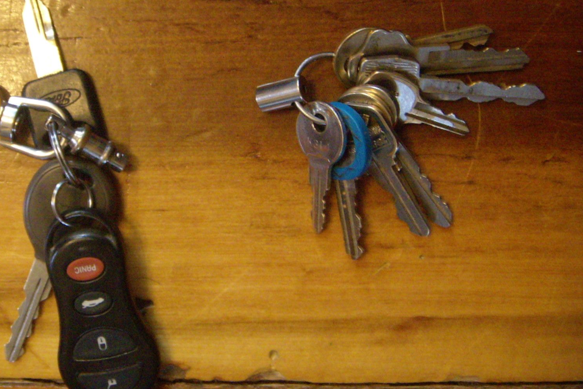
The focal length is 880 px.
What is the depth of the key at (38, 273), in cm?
31.2
